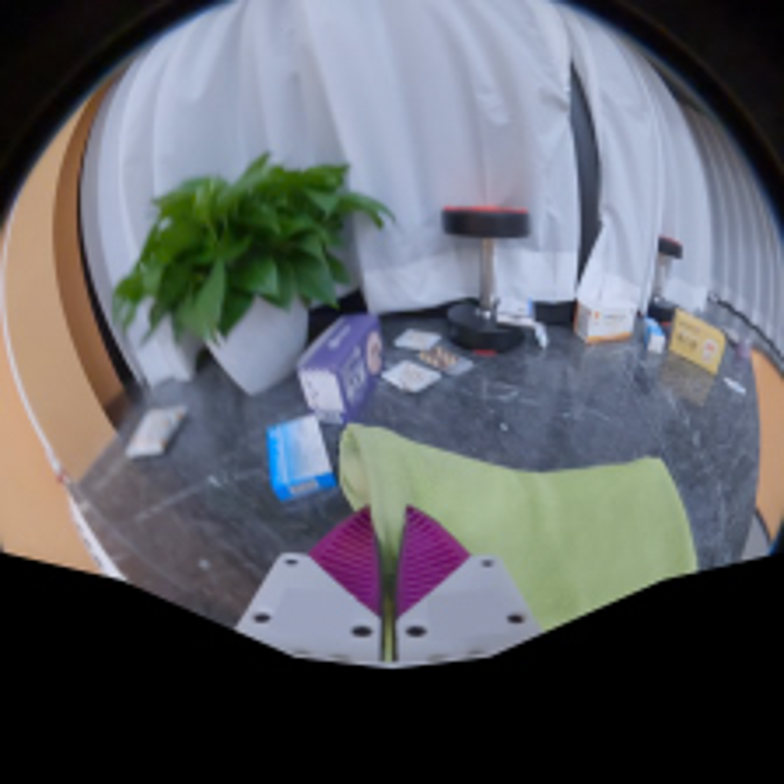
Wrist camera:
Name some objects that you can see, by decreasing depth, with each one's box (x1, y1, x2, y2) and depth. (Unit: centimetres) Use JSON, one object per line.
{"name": "white packet", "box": [396, 329, 441, 350], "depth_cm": 60.4}
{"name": "white and orange box", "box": [574, 301, 637, 343], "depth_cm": 53.1}
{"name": "white packet", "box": [382, 360, 441, 392], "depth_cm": 50.5}
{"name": "white packet", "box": [126, 406, 186, 458], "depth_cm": 41.4}
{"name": "purple box", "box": [298, 315, 382, 424], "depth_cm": 39.0}
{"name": "blue and white box", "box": [266, 416, 336, 500], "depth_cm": 35.9}
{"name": "green potted plant", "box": [112, 154, 392, 396], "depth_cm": 34.9}

